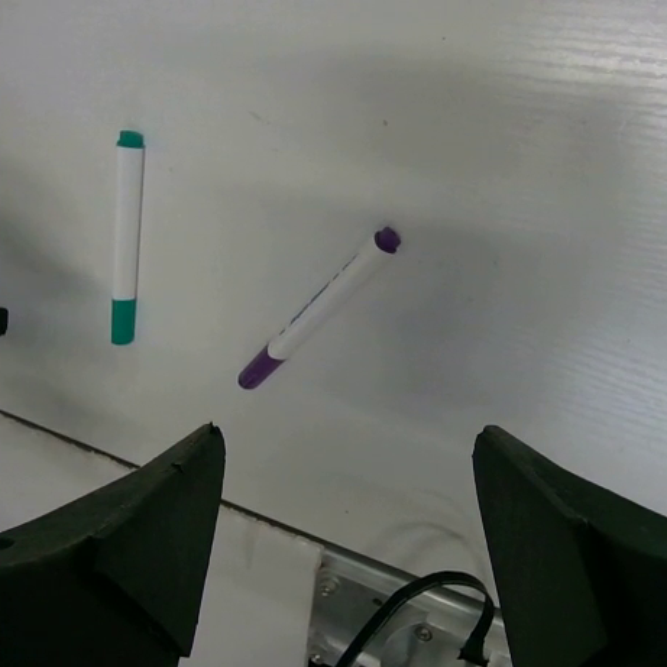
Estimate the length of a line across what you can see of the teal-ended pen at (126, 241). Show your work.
True span: about 12.2 cm
Endpoints: (123, 343), (131, 131)
Span in pixels = sqrt((131 - 123)^2 + (343 - 131)^2) = 212 px
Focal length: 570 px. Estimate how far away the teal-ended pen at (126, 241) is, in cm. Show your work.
Distance = focal length * true span / span in pixels = 570 * 12.2 / 212 = 32.8 cm
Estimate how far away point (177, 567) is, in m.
0.108
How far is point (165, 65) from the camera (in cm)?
27.3
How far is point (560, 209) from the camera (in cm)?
23.1
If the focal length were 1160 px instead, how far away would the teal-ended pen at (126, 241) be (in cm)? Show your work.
Distance = focal length * true span / span in pixels = 1160 * 12.2 / 212 = 66.8 cm
